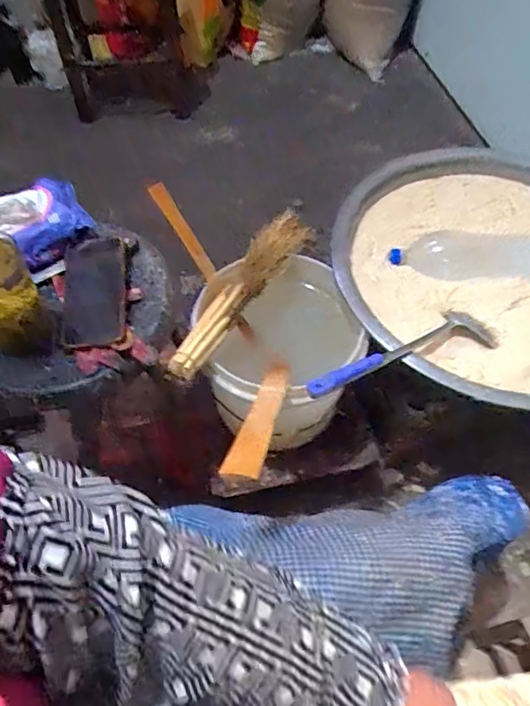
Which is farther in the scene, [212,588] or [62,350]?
[62,350]

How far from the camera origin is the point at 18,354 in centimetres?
63.4

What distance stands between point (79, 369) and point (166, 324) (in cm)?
12.1

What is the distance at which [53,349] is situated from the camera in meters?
0.632

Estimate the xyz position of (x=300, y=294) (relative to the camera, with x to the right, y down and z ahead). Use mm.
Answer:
(58, -94, 837)

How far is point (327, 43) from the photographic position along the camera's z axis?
1.790 meters

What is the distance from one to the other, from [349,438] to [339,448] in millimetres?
27

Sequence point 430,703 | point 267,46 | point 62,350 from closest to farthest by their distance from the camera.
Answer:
point 430,703
point 62,350
point 267,46

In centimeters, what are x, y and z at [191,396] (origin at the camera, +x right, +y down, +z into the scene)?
(-15.7, 9.3, 110.5)

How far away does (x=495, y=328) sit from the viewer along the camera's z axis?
0.773 meters

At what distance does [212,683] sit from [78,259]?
0.564m

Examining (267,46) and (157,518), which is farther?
(267,46)

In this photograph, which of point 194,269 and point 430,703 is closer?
point 430,703

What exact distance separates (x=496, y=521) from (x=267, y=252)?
0.476m

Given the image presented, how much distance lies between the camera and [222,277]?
0.798 meters

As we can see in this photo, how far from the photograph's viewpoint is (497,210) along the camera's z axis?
3.020ft

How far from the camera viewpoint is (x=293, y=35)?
171.0 centimetres

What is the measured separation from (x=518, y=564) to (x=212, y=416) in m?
0.640

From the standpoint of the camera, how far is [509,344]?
761 millimetres

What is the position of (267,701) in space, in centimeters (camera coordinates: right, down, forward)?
(0.2, 20.6, 30.5)

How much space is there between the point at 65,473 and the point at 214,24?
1.736 metres

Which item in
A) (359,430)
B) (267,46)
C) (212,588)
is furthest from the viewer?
(267,46)

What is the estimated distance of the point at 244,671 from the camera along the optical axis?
29.9 centimetres
